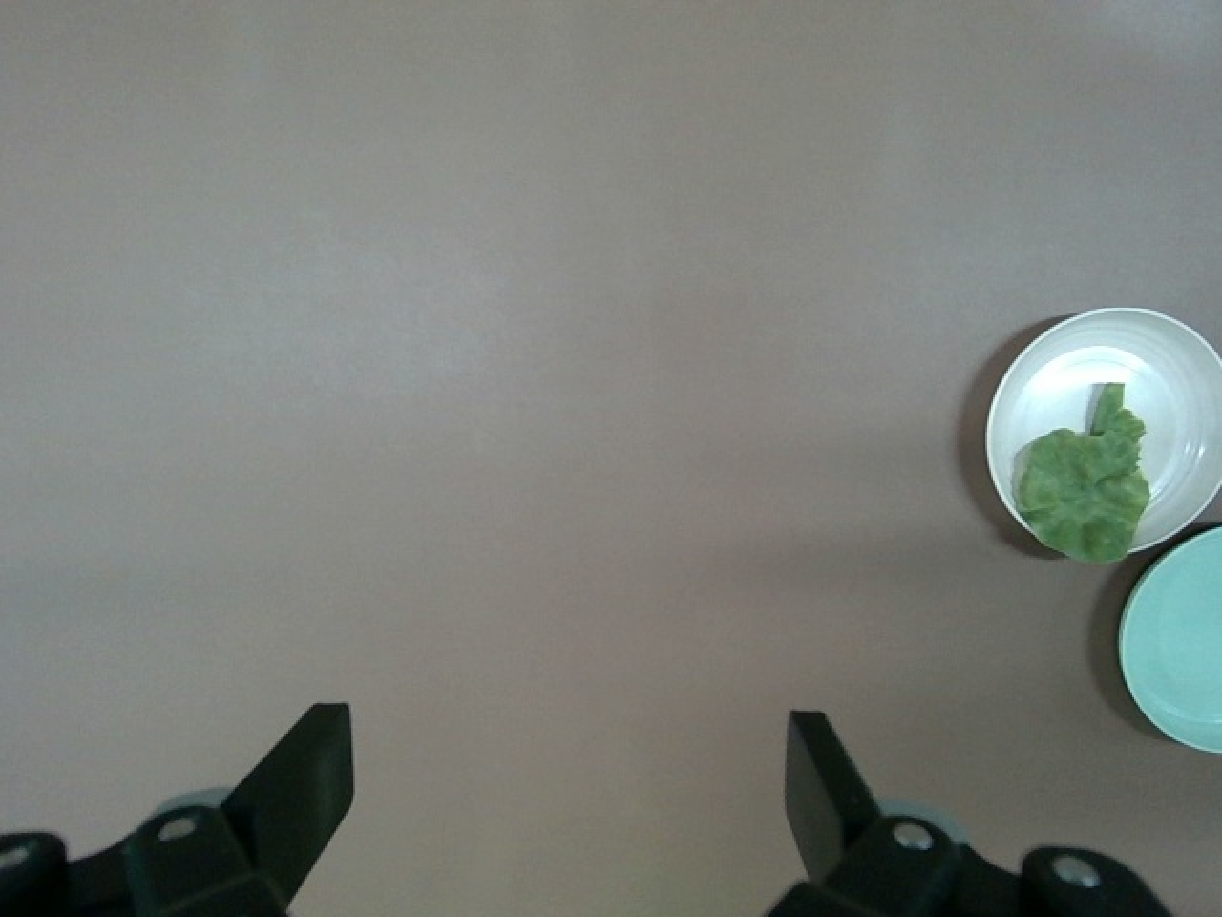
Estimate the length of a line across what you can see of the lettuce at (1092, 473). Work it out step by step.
Real span ≈ 9.7 cm
Endpoints: (1013, 481), (1141, 469)
Apparent span = √((1141 - 1013)² + (481 - 469)²) = 129 px
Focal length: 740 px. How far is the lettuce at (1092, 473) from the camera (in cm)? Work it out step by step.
Depth = focal length · real span / apparent span = 740 · 9.7 / 129 = 55.6 cm
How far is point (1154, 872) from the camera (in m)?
0.65
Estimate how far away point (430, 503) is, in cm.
62.2
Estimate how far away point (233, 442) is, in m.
0.62
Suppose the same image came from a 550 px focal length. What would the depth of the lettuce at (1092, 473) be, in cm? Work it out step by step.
Depth = focal length · real span / apparent span = 550 · 9.7 / 129 = 41.4 cm
